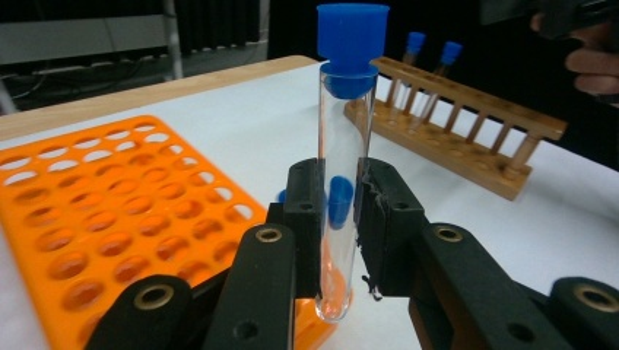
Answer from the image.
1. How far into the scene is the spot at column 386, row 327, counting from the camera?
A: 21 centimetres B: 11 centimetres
A
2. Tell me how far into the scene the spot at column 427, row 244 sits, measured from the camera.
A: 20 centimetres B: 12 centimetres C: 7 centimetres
C
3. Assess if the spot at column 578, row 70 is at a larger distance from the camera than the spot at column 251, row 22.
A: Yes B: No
B
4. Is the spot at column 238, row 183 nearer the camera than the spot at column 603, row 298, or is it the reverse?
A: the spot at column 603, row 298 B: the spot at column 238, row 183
A
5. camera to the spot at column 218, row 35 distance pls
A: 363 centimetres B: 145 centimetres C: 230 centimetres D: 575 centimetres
C
